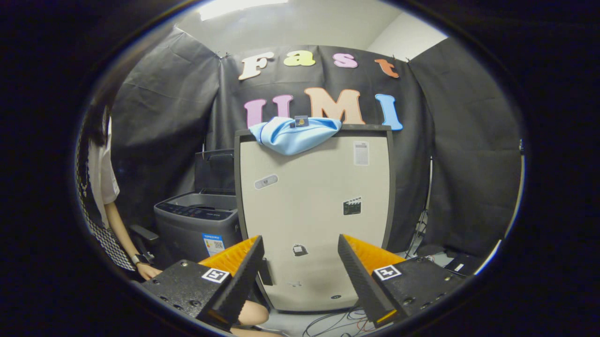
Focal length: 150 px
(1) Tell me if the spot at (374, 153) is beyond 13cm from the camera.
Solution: Yes
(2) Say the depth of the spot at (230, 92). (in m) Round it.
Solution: Roughly 0.76m from the viewpoint.
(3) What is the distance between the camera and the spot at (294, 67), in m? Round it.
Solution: Maybe 0.74m.
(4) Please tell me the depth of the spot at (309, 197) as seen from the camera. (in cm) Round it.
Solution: Around 28cm.
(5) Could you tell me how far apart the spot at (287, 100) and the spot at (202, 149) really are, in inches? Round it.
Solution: Roughly 24in.
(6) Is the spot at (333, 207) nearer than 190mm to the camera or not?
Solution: No
